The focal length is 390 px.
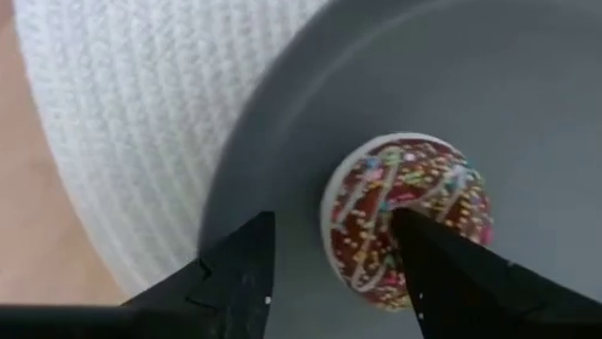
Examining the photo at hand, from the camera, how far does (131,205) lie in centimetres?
11.3

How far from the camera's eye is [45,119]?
0.103 metres

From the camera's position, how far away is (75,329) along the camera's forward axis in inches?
1.33

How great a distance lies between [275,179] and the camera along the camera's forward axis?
0.116m

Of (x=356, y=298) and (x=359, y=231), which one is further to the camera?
(x=356, y=298)

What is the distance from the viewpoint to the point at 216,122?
111 mm

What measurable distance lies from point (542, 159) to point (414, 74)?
2.24 inches

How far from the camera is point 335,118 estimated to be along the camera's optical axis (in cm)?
11.7

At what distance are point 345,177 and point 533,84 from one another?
7.7 cm

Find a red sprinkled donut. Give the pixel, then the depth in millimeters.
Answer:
(376,207), 100 millimeters

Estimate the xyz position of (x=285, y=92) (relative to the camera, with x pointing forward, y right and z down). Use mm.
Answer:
(114, -5, -22)

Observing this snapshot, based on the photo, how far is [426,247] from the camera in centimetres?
8.7

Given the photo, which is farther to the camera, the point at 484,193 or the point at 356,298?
the point at 356,298

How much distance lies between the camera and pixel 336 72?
0.379 ft

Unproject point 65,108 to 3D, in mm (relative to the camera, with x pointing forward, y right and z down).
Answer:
(104, -64, -17)

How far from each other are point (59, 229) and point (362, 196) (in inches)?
3.40
